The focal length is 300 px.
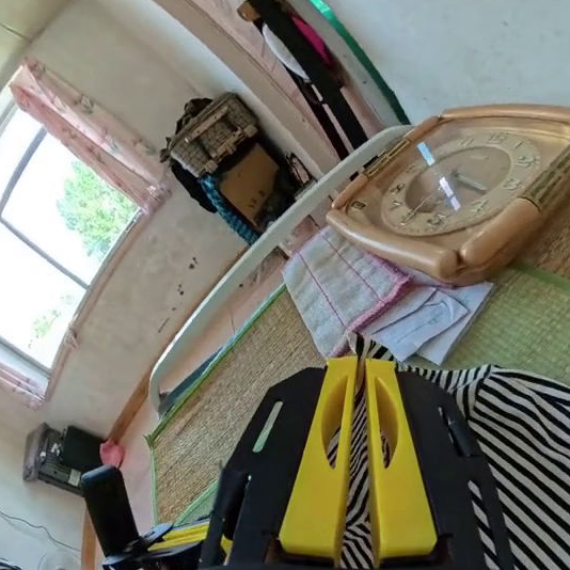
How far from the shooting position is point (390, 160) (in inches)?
23.84

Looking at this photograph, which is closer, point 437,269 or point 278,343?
point 437,269

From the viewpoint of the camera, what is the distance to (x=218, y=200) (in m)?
2.31

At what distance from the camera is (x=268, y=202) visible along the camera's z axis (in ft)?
7.52

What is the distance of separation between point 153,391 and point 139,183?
2656mm

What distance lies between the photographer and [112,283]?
3.04 m

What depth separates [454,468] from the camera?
0.187 ft

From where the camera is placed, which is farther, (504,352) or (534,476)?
(504,352)

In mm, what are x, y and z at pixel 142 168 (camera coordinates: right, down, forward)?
(-1396, -1172, 2766)

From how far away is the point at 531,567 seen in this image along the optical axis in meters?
0.10

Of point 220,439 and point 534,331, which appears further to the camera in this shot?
point 220,439

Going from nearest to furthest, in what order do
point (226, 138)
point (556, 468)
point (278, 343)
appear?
point (556, 468) < point (278, 343) < point (226, 138)

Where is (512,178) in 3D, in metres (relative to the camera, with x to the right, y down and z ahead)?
(0.310, -0.177, 0.346)

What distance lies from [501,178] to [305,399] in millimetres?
464

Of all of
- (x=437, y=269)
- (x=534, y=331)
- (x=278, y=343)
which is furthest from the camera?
(x=278, y=343)

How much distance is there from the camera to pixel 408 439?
0.226 feet

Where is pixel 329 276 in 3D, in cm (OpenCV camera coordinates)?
(8.0, -1.6, 55.1)

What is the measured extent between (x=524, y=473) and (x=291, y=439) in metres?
0.23

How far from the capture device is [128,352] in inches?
129.39

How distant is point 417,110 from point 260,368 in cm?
75.8

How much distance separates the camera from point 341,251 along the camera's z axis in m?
0.59

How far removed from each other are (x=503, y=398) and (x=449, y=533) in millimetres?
232

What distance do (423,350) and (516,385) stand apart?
123 millimetres
